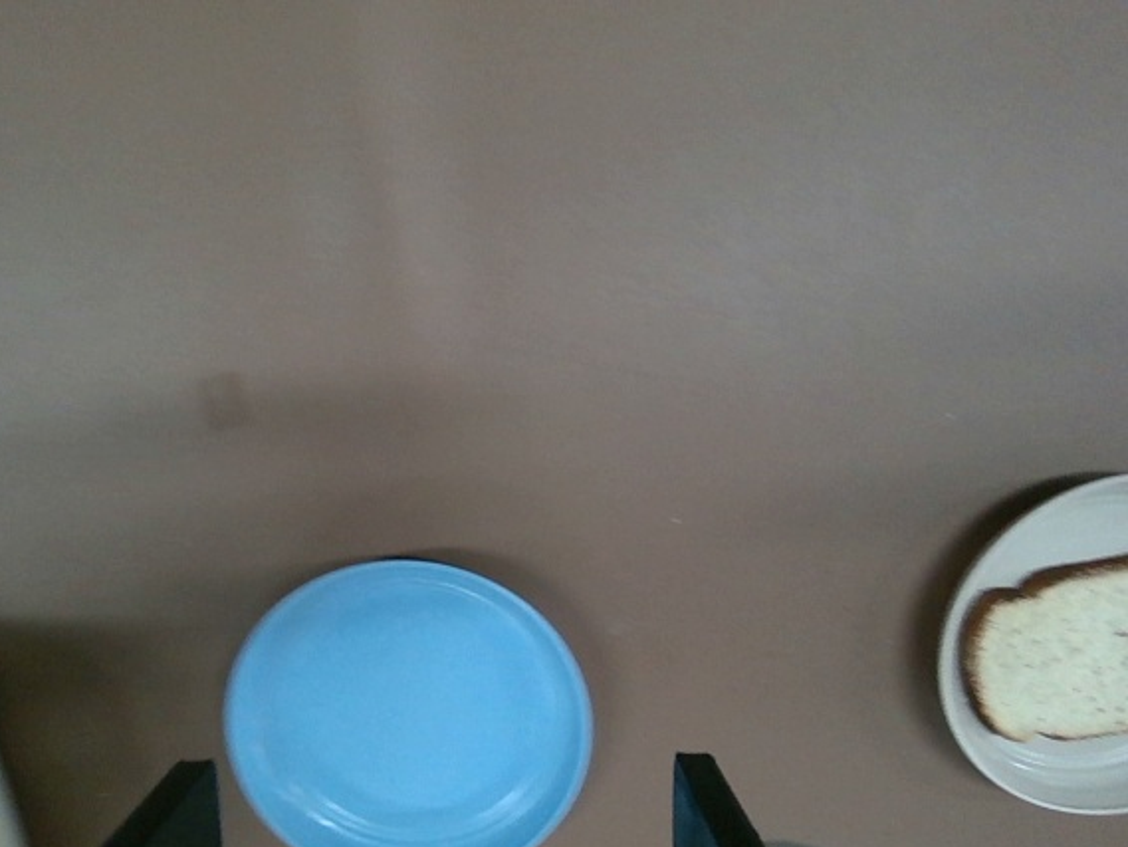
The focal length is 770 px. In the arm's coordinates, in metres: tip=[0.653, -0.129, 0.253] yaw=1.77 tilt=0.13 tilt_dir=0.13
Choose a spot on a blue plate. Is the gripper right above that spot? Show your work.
Blue plate: at (407, 709)
Where the gripper would land: (485, 495)
Offset right in the picture ≈ -0.047 m
Offset up in the picture ≈ -0.123 m
Picture right, in the arm's axes = (cos(yaw), sin(yaw)) = (cos(1.77), sin(1.77)) = (-0.198, 0.980)
Picture up, in the arm's axes = (-sin(yaw), cos(yaw)) = (-0.980, -0.198)
Move = offset right · picture right + offset up · picture up = -0.047 · (-0.198, 0.980) + (-0.123) · (-0.980, -0.198) = (0.130, -0.022) m
Target = tip + move = (0.653, -0.129) + (0.130, -0.022) = (0.783, -0.151) m
Length of the move = √(0.130² + (-0.022)²) = 0.132 m
Lined up (within 0.02 m)? 0.132 ≥ 0.02, so no
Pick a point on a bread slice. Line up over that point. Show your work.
Bread slice: at (1045, 639)
Where the gripper would land: (485, 495)
Offset right in the picture ≈ 0.306 m
Offset up in the picture ≈ -0.083 m
Picture right, in the arm's axes = (cos(yaw), sin(yaw)) = (cos(1.77), sin(1.77)) = (-0.198, 0.980)
Picture up, in the arm's axes = (-sin(yaw), cos(yaw)) = (-0.980, -0.198)
Move = offset right · picture right + offset up · picture up = 0.306 · (-0.198, 0.980) + (-0.083) · (-0.980, -0.198) = (0.021, 0.316) m
Target = tip + move = (0.653, -0.129) + (0.021, 0.316) = (0.674, 0.187) m
Length of the move = √(0.021² + 0.316²) = 0.317 m
Lined up to begin with (within 0.02 m)? 0.317 ≥ 0.02, so no
